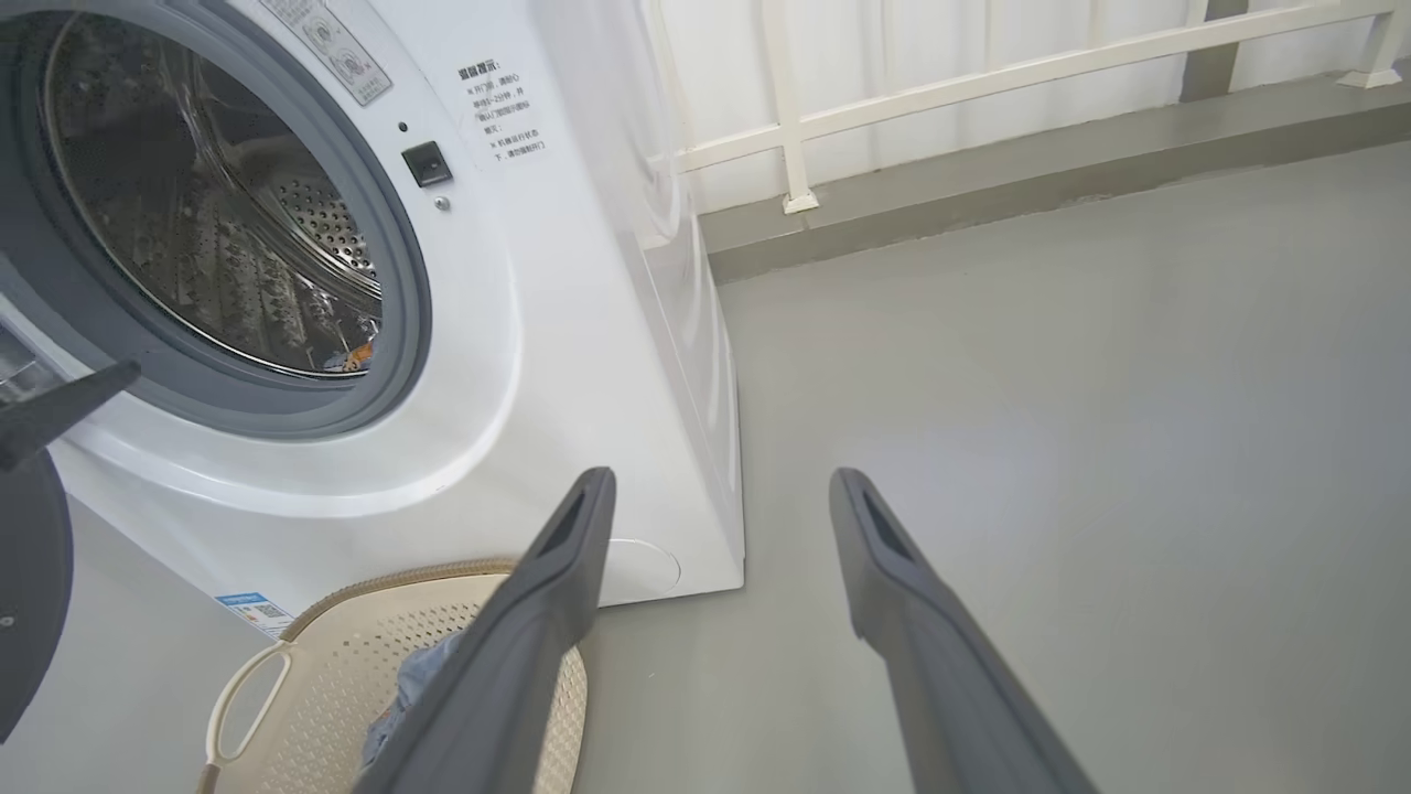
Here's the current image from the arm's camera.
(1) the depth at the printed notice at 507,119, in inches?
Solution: 10.9 in
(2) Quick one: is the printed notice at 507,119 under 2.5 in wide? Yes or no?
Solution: yes
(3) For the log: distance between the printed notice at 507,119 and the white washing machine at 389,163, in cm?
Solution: 8.4 cm
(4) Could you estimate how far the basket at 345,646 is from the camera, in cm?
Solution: 51.7 cm
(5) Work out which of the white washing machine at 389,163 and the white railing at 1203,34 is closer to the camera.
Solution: the white washing machine
